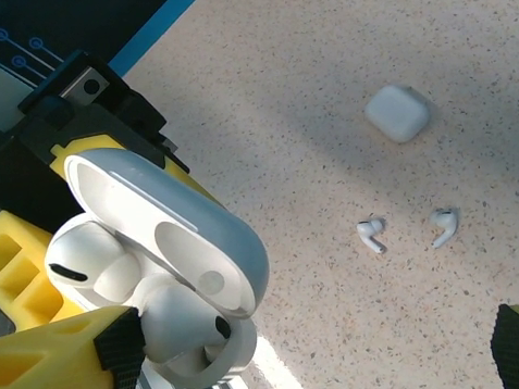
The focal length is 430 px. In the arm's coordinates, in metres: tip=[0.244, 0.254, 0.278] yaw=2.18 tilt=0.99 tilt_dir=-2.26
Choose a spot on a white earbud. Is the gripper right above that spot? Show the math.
White earbud: pixel (371, 227)
Where the gripper would land: (457, 370)
Error right in the picture ≈ -0.054 m
Error up in the picture ≈ 0.115 m
Picture right, in the arm's axes = (cos(yaw), sin(yaw)) = (cos(2.18), sin(2.18)) = (-0.572, 0.820)
Picture up, in the arm's axes = (-sin(yaw), cos(yaw)) = (-0.820, -0.572)
Move = error right × picture right + error up × picture up = -0.054 × (-0.572, 0.820) + 0.115 × (-0.820, -0.572) = (-0.063, -0.110) m
Goal = tip + move = (0.244, 0.254) + (-0.063, -0.110) = (0.181, 0.144) m
Length of the move = √((-0.063)² + (-0.110)²) = 0.127 m
Lined up (within 0.02 m)? 0.127 ≥ 0.02, so no
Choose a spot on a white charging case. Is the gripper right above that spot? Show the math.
White charging case: pixel (185, 236)
Where the gripper would land: (457, 370)
Error right in the picture ≈ -0.023 m
Error up in the picture ≈ 0.017 m
Picture right, in the arm's axes = (cos(yaw), sin(yaw)) = (cos(2.18), sin(2.18)) = (-0.572, 0.820)
Picture up, in the arm's axes = (-sin(yaw), cos(yaw)) = (-0.820, -0.572)
Move = error right × picture right + error up × picture up = -0.023 × (-0.572, 0.820) + 0.017 × (-0.820, -0.572) = (-0.001, -0.029) m
Goal = tip + move = (0.244, 0.254) + (-0.001, -0.029) = (0.243, 0.225) m
Length of the move = √((-0.001)² + (-0.029)²) = 0.029 m
Lined up (within 0.02 m)? 0.029 ≥ 0.02, so no
